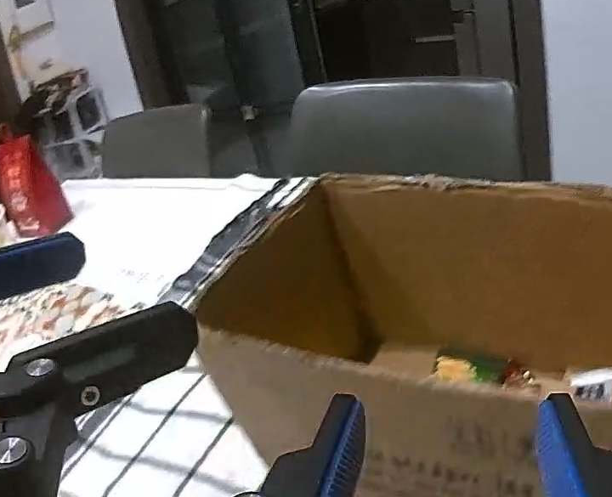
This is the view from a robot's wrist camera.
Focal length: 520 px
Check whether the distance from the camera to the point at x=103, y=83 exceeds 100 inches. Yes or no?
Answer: no
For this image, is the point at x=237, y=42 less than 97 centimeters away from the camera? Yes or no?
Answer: no
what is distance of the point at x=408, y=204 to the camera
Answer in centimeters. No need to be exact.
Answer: The camera is 31 centimeters from the point at x=408, y=204.
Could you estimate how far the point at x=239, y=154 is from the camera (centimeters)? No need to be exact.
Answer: About 211 centimeters.
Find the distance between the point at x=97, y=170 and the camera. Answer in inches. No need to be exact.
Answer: The point at x=97, y=170 sits about 84 inches away.
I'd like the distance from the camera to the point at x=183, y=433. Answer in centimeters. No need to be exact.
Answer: About 40 centimeters from the camera.
